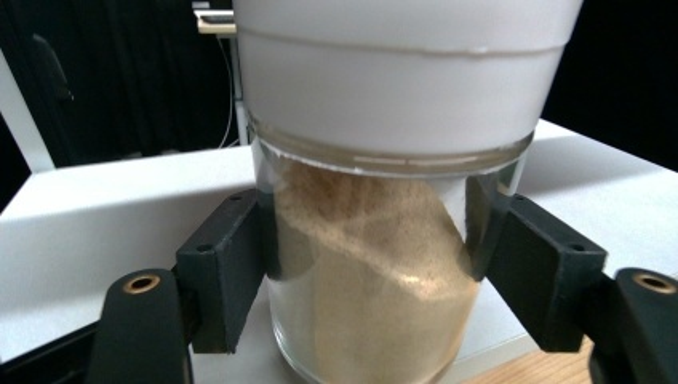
Could you estimate how far the point at 135,55 is from the camera? A rough figure will do.
About 1.6 m.
what's the real distance the point at 99,72 to the point at 210,140
A rough figure will do.
About 0.6 m.
whats closer to the camera the point at 99,72 or the point at 210,140
The point at 99,72.
Please give distance of the point at 98,64 from the point at 176,37. A rough figure will do.
About 0.4 m.
Looking at this photo, what's the depth of the point at 213,45? A rough figure will do.
About 1.8 m.
depth of the point at 98,64
A rough figure will do.
About 1.6 m.
What distance is the point at 176,37 from the camera at? A rough figure will do.
About 1.7 m.
